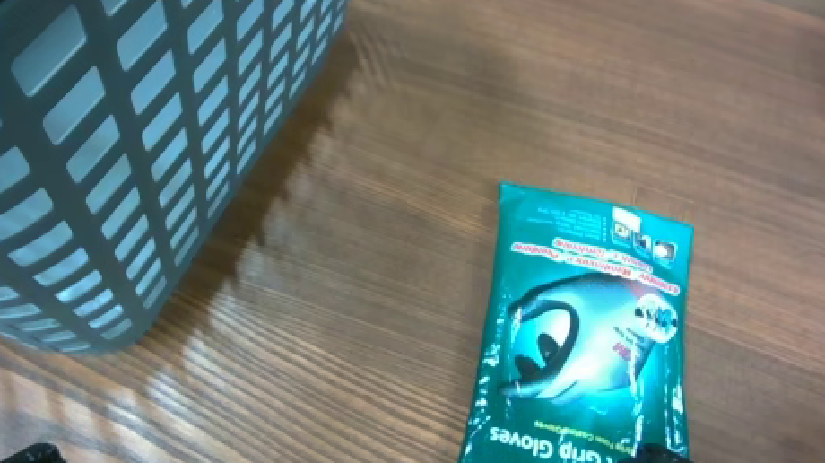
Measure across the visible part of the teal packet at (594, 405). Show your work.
Actual size ≈ 12.9 cm
Edges: (476, 386), (685, 420)
Size in the image = √((685 − 476)² + (420 − 386)²) = 212 px
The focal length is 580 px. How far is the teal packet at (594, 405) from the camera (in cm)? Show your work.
Distance = focal length × actual size ÷ size in the image = 580 × 12.9 ÷ 212 = 35.3 cm
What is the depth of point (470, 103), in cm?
47.8
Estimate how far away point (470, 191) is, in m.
0.438
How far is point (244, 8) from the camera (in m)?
0.260
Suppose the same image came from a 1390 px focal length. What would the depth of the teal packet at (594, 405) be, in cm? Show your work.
Distance = focal length × actual size ÷ size in the image = 1390 × 12.9 ÷ 212 = 84.6 cm
